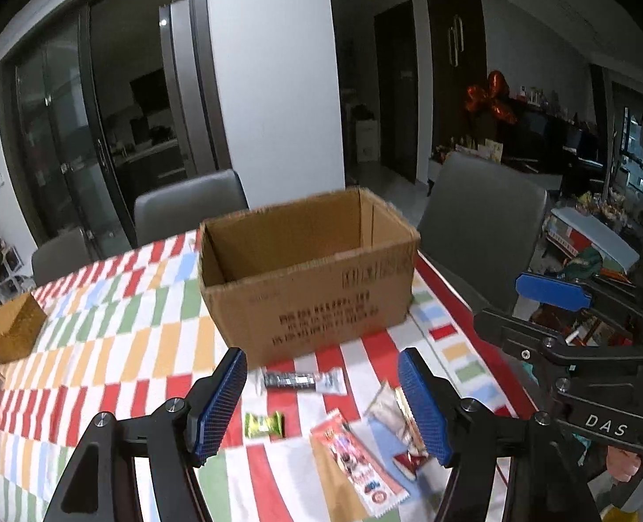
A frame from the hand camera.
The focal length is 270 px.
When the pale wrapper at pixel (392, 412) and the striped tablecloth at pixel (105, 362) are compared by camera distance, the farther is the striped tablecloth.
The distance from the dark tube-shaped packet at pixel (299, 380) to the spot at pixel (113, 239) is 180.9 cm.
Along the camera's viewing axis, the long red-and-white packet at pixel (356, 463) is 20.9 cm out.
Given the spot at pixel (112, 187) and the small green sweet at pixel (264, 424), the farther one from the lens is the spot at pixel (112, 187).
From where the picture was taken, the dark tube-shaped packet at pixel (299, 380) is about 29.1 cm away.
